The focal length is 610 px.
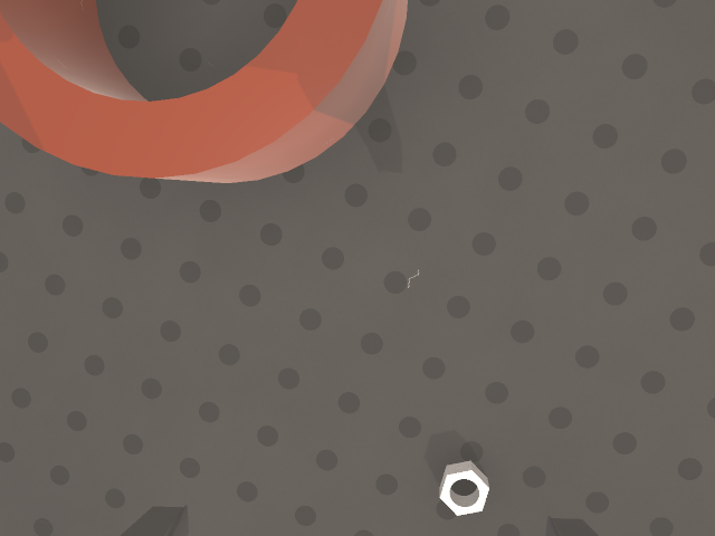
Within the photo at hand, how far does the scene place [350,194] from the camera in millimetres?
179

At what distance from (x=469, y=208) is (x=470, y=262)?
0.052 ft

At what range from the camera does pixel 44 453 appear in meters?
0.201

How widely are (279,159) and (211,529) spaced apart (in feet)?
0.402

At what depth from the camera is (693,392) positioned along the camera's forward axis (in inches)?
6.80

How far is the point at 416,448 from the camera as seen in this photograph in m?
0.185

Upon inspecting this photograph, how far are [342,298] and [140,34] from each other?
9.8 centimetres

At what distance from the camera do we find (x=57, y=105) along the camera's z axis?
0.449ft

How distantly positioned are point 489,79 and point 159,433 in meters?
0.148

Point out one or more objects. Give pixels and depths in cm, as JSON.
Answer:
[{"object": "nut", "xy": [468, 500], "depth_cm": 18.1}]

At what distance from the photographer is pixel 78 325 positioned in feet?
0.638

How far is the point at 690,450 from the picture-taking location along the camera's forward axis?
17.5 cm

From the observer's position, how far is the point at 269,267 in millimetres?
184

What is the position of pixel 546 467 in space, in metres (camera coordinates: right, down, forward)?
(0.057, 0.060, 0.181)

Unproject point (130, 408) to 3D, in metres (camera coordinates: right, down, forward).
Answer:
(-0.072, 0.045, 0.196)
